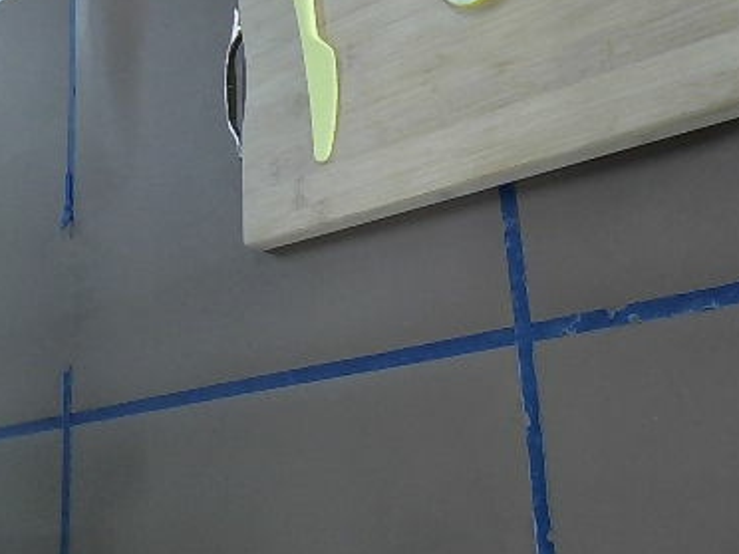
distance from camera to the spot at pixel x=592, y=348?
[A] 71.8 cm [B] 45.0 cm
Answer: B
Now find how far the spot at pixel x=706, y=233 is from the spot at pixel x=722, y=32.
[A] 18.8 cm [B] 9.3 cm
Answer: B
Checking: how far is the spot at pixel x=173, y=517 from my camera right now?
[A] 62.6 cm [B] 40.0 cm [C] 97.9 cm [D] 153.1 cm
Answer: A
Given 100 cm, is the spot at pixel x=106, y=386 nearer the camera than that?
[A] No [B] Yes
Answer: B
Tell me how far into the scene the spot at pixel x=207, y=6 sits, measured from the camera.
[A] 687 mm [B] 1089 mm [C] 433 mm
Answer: A
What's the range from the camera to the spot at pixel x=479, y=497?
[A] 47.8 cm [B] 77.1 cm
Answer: A
